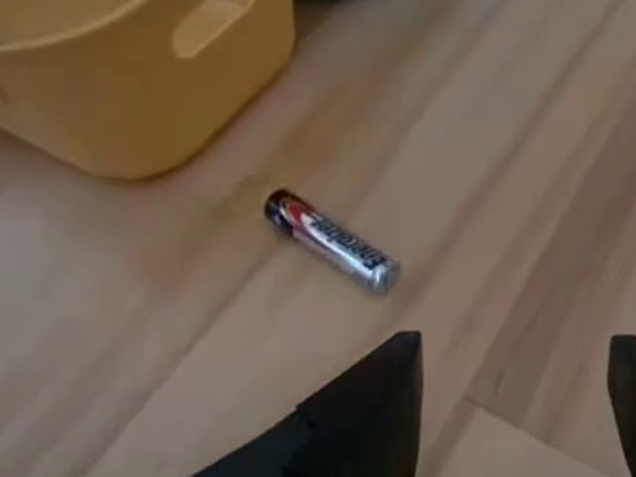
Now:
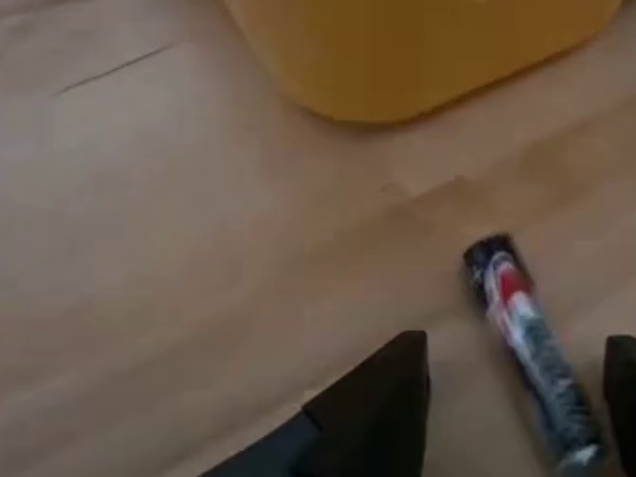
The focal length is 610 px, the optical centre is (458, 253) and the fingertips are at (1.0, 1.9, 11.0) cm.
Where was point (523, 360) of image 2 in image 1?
[325, 245]
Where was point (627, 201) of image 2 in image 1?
[353, 144]
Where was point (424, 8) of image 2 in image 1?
[160, 74]
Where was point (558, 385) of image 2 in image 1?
[350, 246]
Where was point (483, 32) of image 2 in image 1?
[207, 79]
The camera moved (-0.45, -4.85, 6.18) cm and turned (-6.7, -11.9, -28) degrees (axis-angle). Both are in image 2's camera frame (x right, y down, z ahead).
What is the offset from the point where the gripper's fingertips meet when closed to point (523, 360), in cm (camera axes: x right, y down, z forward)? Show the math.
Match in image 1: (325, 245)
Lens distortion: small
Without the rotation = (325, 245) rotated by (6.7, 11.9, 28) degrees = (484, 146)
Disparity in y = 146 - 360 = -214 px
Pixels from centre = 146 - 253 = -107 px
Depth = (focal length * move down - pixels from centre * move ahead) / disparity = (610 * (-4.85) - (-107) * 6.18) / (-214) = (-2958.5 - (-661.26)) / (-214) = -2297.24 / (-214) = 10.7 cm
Right of the camera = (x - centre x) * depth / focal length = (523 - 458) * 10.7 / 610 = 1.1 cm
Down from the camera = (y - centre y) * depth / focal length = (360 - 253) * 10.7 / 610 = 1.9 cm
Offset = (right, down, depth) - fingertips = (1.1, 1.9, 10.7) - (1.0, 1.9, 11.0) = (0.1, 0.0, -0.3) cm
Would the fingertips close on that exact spot? yes
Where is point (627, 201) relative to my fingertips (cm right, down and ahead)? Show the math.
Match in image 1: (353, 144)
Lens distortion: small
Without the rotation = (353, 144) rotated by (6.7, 11.9, 28) degrees = (557, 65)
Disparity in y = 65 - 201 = -136 px
Pixels from centre = 65 - 253 = -188 px
Depth = (focal length * move down - pixels from centre * move ahead) / disparity = (610 * (-4.85) - (-188) * 6.18) / (-136) = (-2958.5 - (-1161.84)) / (-136) = -1796.66 / (-136) = 13.2 cm
Right of the camera = (x - centre x) * depth / focal length = (627 - 458) * 13.2 / 610 = 3.7 cm
Down from the camera = (y - centre y) * depth / focal length = (201 - 253) * 13.2 / 610 = -1.1 cm
Offset = (right, down, depth) - fingertips = (3.7, -1.1, 13.2) - (1.0, 1.9, 11.0) = (2.7, -3.0, 2.2) cm
Would the fingertips close on that exact spot? no
